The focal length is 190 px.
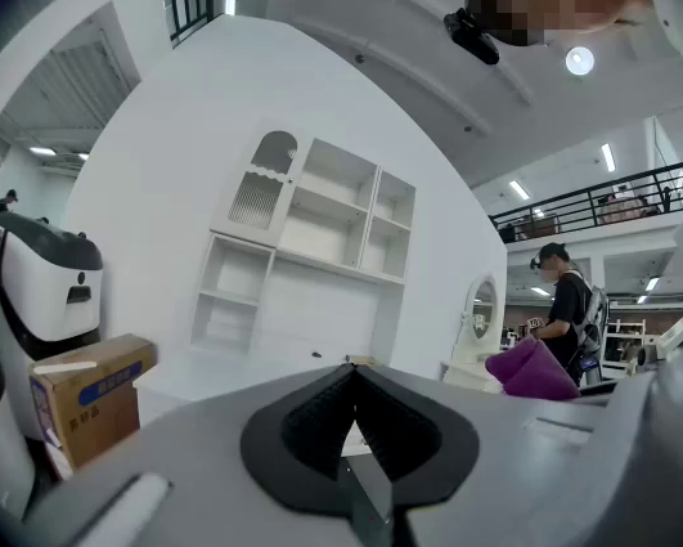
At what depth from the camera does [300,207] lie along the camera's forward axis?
1.095 meters

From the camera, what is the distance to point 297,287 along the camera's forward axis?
1.088 m

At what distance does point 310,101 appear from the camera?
1.163m

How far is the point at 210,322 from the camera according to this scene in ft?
2.959

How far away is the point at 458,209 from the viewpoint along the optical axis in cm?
160.8

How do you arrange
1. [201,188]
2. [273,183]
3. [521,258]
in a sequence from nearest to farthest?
[273,183] < [201,188] < [521,258]

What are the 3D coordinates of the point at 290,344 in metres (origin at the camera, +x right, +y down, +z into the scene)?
(-0.289, 0.393, 1.034)

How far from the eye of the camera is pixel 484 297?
1715mm

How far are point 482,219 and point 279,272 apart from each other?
6.896 ft

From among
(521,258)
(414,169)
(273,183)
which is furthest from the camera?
(521,258)

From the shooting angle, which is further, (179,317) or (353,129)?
(353,129)

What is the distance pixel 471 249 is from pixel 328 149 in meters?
1.554

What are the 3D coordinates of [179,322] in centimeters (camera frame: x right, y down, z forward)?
(-86.3, 25.9, 86.1)

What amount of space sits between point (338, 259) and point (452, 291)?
1035mm

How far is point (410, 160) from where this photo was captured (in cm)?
143.8

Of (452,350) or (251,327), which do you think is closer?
(251,327)

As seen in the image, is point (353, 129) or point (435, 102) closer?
point (353, 129)

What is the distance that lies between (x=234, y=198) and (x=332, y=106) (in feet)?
3.730

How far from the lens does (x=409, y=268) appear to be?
4.391ft

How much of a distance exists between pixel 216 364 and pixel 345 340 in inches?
28.43

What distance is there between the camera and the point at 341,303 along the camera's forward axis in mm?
1167

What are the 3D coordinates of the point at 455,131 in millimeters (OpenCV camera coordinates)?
(2741, -3483, 3631)

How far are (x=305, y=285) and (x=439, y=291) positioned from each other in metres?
1.043
